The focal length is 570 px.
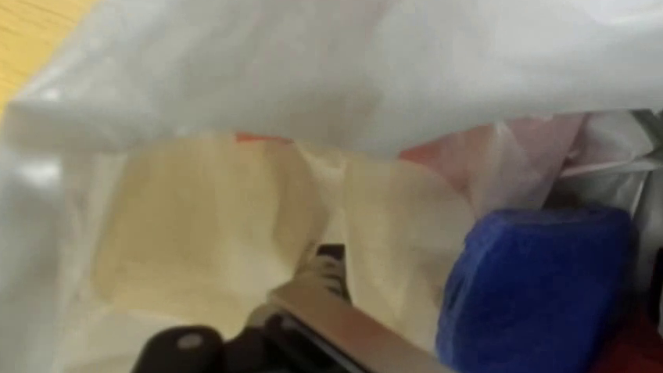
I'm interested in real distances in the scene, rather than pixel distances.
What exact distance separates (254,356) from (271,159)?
12.8 cm

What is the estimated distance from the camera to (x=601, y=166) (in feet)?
0.589

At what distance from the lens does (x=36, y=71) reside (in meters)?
0.241

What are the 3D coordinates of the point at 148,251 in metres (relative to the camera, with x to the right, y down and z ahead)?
(-0.079, 0.028, 0.261)

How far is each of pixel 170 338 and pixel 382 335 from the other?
0.038m

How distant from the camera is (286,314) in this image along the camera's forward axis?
115mm

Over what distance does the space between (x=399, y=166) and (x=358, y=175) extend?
0.016 m

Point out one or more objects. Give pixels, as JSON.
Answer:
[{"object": "block", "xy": [539, 299]}]

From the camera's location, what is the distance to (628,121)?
6.78 inches

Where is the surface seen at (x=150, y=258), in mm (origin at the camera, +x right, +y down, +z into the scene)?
(-78, 32, 261)

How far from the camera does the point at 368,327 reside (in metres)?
0.104

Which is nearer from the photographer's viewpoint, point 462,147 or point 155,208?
point 462,147

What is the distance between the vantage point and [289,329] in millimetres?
113

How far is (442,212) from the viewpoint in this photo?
20.7 cm

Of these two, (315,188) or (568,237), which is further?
(315,188)

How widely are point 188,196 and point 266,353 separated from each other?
5.91 inches

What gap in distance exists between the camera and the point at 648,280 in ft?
0.599

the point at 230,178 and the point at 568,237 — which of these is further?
the point at 230,178
